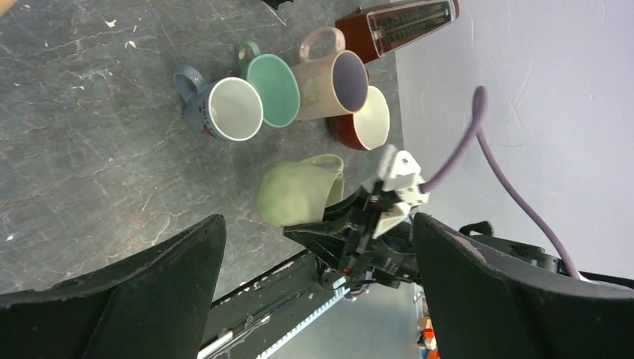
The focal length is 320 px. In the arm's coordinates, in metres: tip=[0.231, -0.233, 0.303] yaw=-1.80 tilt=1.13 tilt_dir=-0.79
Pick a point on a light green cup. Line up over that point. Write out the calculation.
Light green cup: pixel (265, 70)
Where the gripper would land: (117, 197)
Error right in the picture ≈ 0.170 m
Error up in the picture ≈ 0.168 m
Picture right, in the arm's axes = (cos(yaw), sin(yaw)) = (cos(-1.80), sin(-1.80)) = (-0.227, -0.974)
Picture up, in the arm's axes = (-sin(yaw), cos(yaw)) = (0.974, -0.227)
Move = error right * picture right + error up * picture up = 0.170 * (-0.227, -0.974) + 0.168 * (0.974, -0.227) = (0.125, -0.204) m
New position = tip + move = (0.231, -0.233) + (0.125, -0.204) = (0.356, -0.437) m
Distance to move = sqrt(0.125^2 + (-0.204)^2) = 0.239 m
Lined up before the move (within 0.02 m)? 0.239 >= 0.02, so no
